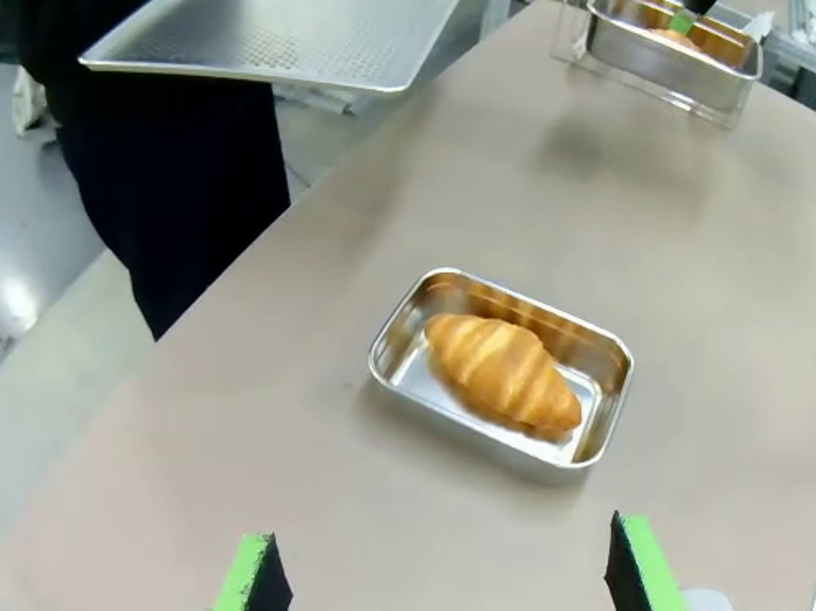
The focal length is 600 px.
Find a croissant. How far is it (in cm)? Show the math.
Location: (493, 362)
Edges: (430, 343), (579, 403)
Apparent span = sqrt((579 - 430)**2 + (403 - 343)**2) = 161 px
Physical span ~ 12.8 cm
Distance from the camera = focal length * physical span / apparent span = 600 * 12.8 / 161 = 47.7 cm
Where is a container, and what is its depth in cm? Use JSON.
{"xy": [595, 362], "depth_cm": 47.9}
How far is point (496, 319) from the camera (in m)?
0.49
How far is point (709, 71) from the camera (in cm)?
49.3
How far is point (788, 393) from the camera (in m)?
0.51
